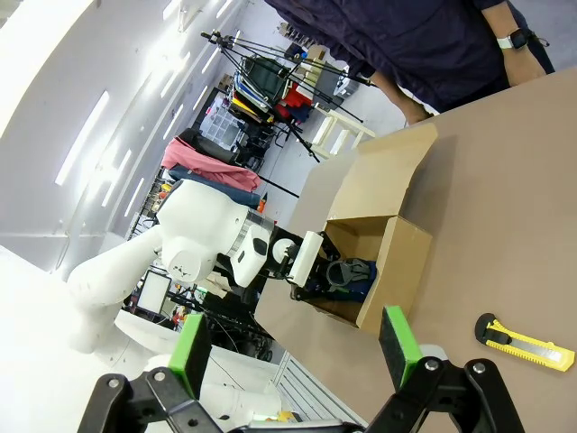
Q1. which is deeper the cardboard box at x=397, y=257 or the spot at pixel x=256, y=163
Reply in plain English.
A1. Seen from the camera, of the cardboard box at x=397, y=257 and the spot at pixel x=256, y=163 the further one is the spot at pixel x=256, y=163.

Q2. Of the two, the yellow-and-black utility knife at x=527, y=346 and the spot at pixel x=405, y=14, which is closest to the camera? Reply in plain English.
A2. Between the yellow-and-black utility knife at x=527, y=346 and the spot at pixel x=405, y=14, the one closer to the camera is the yellow-and-black utility knife at x=527, y=346.

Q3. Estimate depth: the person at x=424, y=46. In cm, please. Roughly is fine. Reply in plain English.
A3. The person at x=424, y=46 is at a depth of 56 cm.

